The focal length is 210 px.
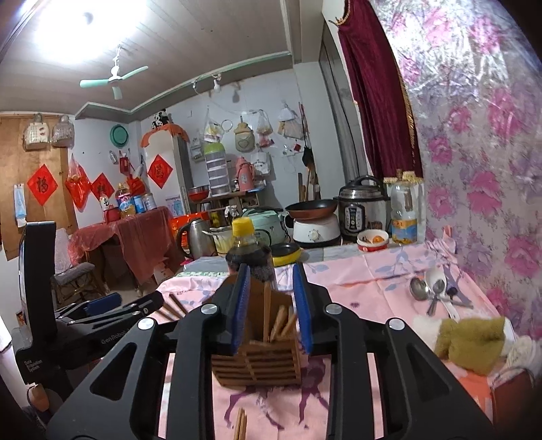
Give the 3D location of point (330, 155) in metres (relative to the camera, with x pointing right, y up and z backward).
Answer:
(0.649, 0.669, -2.160)

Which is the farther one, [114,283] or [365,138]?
[114,283]

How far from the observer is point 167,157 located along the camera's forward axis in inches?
89.66

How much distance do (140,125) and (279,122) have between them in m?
2.22

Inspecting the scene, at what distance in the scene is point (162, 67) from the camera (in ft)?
4.93

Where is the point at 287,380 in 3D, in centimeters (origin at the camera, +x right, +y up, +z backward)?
(2.4, -25.5, -25.0)

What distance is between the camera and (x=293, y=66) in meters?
1.99

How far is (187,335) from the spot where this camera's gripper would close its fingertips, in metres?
0.07

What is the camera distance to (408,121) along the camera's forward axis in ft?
1.70

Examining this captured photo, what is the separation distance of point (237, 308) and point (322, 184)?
7.506ft

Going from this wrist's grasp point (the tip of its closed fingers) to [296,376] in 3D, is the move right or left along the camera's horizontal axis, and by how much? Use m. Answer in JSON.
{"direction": "right", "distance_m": 0.037}

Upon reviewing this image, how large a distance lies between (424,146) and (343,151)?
1742 millimetres

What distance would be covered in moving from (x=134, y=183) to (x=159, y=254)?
4.358 feet

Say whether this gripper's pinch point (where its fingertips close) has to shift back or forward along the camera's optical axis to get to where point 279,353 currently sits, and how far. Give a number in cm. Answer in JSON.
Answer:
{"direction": "forward", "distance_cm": 11.3}

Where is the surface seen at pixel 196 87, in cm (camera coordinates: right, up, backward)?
(-93.5, 162.5, -213.3)

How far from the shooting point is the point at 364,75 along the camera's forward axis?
827 millimetres

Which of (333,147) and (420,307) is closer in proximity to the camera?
(420,307)

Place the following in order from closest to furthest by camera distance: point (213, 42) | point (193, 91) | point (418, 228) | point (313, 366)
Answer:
1. point (313, 366)
2. point (418, 228)
3. point (213, 42)
4. point (193, 91)

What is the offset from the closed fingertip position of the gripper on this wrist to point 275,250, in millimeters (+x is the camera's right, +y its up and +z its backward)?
(15, -96, -677)

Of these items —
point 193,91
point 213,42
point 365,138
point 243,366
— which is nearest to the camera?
point 243,366

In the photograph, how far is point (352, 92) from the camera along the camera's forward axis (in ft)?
3.20

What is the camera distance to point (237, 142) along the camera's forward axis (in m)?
2.40

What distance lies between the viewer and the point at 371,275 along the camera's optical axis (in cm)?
52.7

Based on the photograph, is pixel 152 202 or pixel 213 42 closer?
pixel 213 42

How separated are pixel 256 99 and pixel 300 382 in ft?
8.82

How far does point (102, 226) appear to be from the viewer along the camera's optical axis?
1.35 m

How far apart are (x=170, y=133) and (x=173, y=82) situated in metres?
0.66
